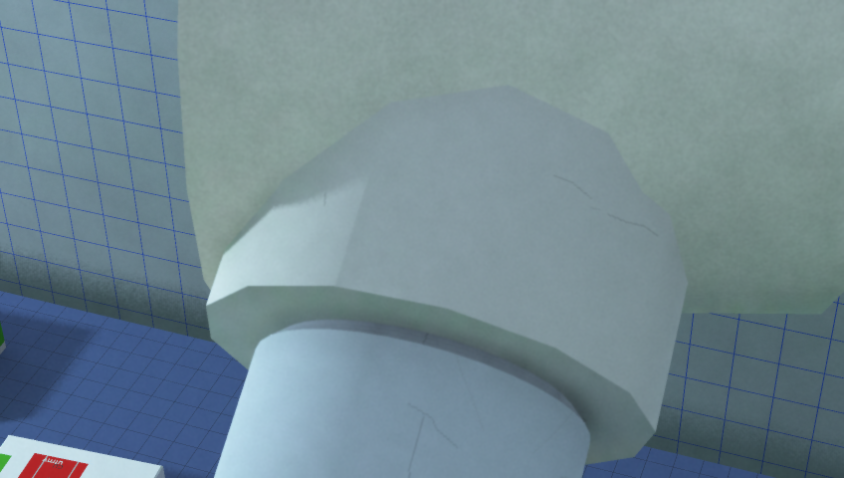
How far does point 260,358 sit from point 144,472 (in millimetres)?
576

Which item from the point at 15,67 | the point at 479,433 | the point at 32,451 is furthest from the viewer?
the point at 15,67

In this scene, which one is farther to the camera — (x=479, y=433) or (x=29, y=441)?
(x=29, y=441)

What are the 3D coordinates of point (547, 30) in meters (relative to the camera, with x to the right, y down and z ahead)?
(0.019, -0.032, 0.243)

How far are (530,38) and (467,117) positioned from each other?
0.02 meters

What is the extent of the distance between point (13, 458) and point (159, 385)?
4.34 inches

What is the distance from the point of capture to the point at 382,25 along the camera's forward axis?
0.800 feet

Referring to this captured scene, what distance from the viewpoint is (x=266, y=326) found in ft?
0.86

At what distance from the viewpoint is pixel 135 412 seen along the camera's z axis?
888 mm

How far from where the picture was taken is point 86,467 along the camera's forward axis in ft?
2.67

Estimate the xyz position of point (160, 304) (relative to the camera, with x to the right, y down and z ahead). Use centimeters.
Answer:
(-20.6, 5.2, 124.2)

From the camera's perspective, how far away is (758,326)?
1048 millimetres

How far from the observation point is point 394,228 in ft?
0.78

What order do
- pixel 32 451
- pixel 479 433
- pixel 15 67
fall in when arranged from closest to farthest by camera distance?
pixel 479 433 < pixel 32 451 < pixel 15 67

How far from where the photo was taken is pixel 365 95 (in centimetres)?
24.6

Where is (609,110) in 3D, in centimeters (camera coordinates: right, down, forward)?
(2.9, -2.0, 24.6)

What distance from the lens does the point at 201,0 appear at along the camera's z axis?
0.803 feet

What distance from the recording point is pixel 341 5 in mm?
244

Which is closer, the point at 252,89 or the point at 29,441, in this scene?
the point at 252,89

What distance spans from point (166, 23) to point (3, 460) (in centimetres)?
37.3

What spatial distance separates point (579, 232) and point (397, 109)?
0.03 metres

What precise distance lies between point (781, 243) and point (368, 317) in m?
0.07

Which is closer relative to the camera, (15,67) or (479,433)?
(479,433)
